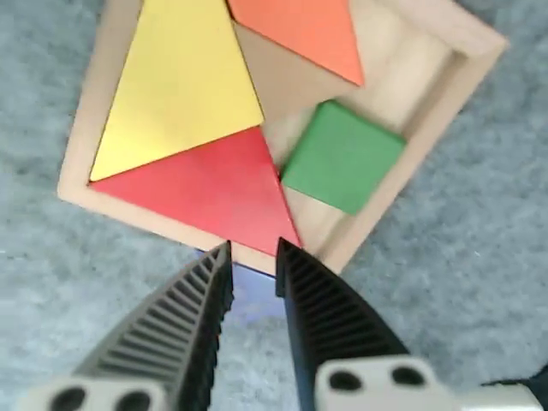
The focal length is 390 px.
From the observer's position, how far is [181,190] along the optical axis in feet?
0.487

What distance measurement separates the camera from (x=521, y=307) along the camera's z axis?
0.662 feet

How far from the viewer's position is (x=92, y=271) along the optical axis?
0.172m

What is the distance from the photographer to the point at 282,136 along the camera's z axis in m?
0.142

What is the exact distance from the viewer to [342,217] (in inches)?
6.42

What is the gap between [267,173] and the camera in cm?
14.7

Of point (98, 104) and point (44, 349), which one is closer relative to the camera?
point (98, 104)

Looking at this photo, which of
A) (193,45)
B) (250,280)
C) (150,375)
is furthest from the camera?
(250,280)

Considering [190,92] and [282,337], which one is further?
[282,337]

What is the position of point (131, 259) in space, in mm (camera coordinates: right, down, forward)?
(-58, 25, 169)

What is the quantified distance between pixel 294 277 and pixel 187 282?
30mm

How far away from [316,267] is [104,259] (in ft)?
0.333

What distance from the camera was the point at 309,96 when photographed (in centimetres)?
13.1

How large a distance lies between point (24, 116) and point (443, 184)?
15.6 cm

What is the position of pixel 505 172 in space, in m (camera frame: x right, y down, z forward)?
(0.093, -0.011, 0.152)

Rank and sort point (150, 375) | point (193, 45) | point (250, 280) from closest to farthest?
point (150, 375) → point (193, 45) → point (250, 280)

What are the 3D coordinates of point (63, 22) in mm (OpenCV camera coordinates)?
(-61, -54, 118)

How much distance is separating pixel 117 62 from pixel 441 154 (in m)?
0.116

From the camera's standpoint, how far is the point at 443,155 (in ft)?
0.477

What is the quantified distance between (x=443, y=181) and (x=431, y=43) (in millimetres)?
53

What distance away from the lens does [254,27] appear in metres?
0.118

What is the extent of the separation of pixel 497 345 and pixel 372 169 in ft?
0.490

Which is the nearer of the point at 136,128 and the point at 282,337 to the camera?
the point at 136,128
